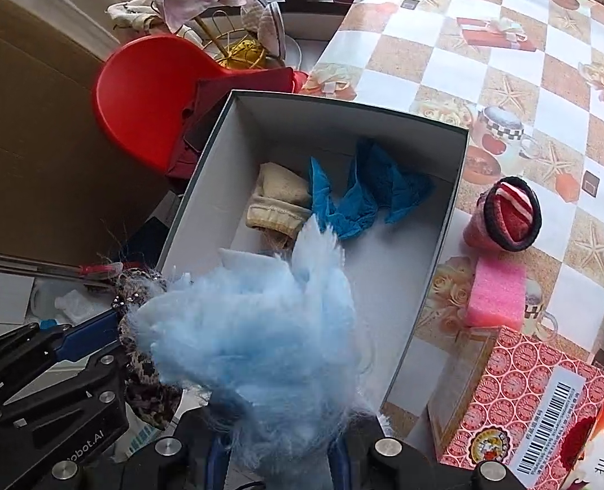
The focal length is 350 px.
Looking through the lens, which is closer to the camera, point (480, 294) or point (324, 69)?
point (480, 294)

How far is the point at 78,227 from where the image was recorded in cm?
86.2

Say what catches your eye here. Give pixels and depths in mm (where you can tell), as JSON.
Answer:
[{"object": "fluffy light-blue tuft", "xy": [258, 346], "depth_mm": 78}, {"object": "box", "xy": [453, 170]}, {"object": "red patterned carton", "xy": [524, 414], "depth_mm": 129}, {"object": "desk", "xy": [557, 75]}, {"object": "scarf", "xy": [145, 374], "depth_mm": 147}, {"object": "pink sponge", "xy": [498, 295], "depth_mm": 237}]

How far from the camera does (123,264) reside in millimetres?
893

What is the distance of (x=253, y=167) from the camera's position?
36.4cm

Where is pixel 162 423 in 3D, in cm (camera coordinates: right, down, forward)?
(-7.8, 9.8, 16.5)

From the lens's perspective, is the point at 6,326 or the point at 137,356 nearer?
the point at 137,356

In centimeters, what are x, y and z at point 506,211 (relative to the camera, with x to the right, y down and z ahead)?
(16.1, -3.1, 24.1)

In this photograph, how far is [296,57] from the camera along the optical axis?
106.5 cm

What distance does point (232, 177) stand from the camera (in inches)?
13.15

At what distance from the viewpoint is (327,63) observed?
38.7 cm

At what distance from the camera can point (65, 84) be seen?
61.5 centimetres

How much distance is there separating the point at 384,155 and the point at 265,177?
11.4 cm

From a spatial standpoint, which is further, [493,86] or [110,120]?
[110,120]

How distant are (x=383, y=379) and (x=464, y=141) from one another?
8.32 inches

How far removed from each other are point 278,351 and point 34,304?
1.243 metres

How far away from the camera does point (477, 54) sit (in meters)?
0.330

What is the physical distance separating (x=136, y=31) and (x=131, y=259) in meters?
0.707
